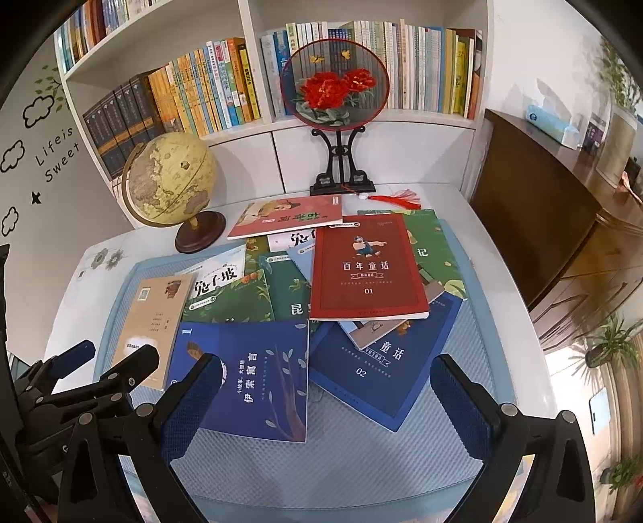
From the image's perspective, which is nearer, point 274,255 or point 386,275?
point 386,275

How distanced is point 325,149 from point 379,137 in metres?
0.123

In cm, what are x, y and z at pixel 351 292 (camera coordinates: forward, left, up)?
(35.3, -4.2, -1.3)

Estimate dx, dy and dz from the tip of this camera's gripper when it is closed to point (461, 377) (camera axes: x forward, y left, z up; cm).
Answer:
(-4.5, -5.6, -0.2)

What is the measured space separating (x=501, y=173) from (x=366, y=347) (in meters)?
0.488

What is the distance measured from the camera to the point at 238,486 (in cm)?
22.5

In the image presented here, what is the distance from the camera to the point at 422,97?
15.99 inches

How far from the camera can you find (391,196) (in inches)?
21.00

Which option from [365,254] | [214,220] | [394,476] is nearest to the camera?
[394,476]

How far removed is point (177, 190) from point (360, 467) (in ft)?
1.606

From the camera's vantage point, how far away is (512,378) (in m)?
0.272

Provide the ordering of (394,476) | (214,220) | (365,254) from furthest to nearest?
(214,220)
(365,254)
(394,476)

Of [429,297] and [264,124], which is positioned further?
[264,124]

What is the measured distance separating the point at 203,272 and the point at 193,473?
1.166ft

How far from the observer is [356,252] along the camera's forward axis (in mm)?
399

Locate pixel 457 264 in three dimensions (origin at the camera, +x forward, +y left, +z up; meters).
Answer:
(0.388, -0.235, 0.032)

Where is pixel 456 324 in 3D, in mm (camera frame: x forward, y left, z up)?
(329, -201, -62)

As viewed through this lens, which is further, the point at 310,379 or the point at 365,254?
the point at 365,254

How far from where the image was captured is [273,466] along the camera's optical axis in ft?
0.799

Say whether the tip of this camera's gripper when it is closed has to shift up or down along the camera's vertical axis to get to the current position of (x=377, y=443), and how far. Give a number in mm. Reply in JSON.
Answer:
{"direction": "down", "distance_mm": 158}

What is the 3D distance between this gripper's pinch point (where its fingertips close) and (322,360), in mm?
196

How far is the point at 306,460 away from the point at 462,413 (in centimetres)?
24.8

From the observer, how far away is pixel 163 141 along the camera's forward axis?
31.2cm

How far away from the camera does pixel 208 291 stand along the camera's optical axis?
0.410m

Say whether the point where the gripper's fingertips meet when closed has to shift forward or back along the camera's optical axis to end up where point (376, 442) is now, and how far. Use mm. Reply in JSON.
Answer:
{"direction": "forward", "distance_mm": 123}

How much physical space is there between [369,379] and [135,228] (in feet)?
2.502

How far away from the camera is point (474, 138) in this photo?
43.5 cm
